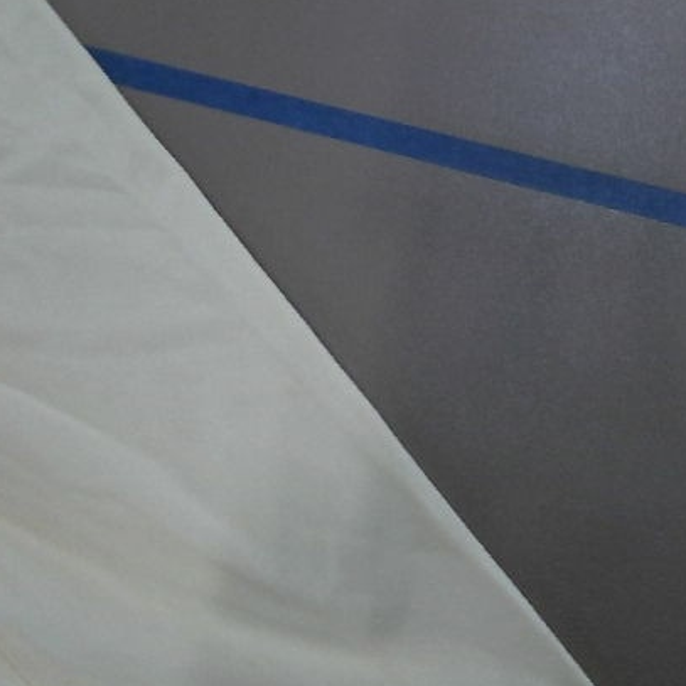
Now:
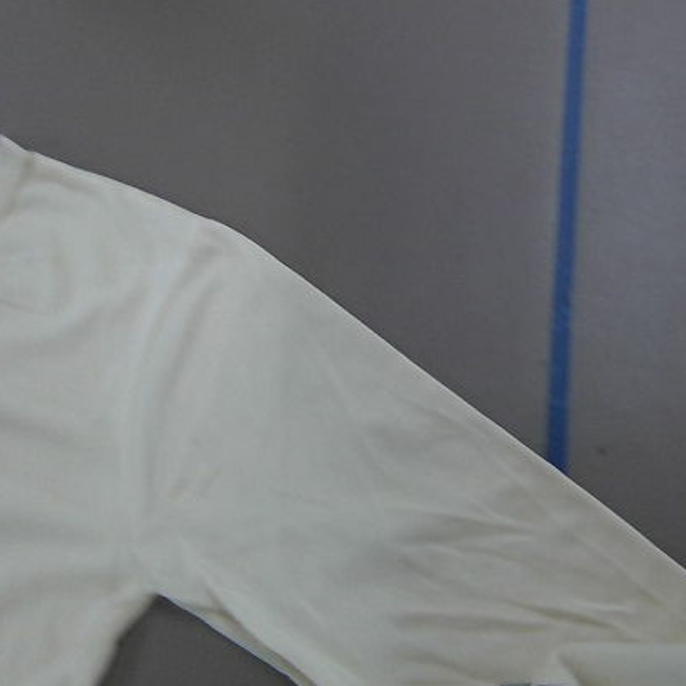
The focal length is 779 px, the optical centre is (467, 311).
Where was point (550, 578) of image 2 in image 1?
out of view
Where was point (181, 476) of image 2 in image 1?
out of view
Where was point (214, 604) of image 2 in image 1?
out of view
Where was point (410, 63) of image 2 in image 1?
out of view
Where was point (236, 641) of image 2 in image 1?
out of view
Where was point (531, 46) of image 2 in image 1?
out of view
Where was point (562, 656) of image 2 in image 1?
out of view
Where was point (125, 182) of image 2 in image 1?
out of view
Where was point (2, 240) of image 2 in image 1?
out of view
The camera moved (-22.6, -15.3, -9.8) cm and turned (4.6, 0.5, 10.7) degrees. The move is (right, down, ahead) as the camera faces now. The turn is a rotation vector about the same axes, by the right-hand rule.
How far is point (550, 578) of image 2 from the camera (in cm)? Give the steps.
Match in image 1: out of view, so can't triangulate
Depth by eye ≈ 33.9 cm
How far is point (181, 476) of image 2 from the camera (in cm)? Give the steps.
Match in image 1: out of view, so can't triangulate
Depth by eye ≈ 36.3 cm
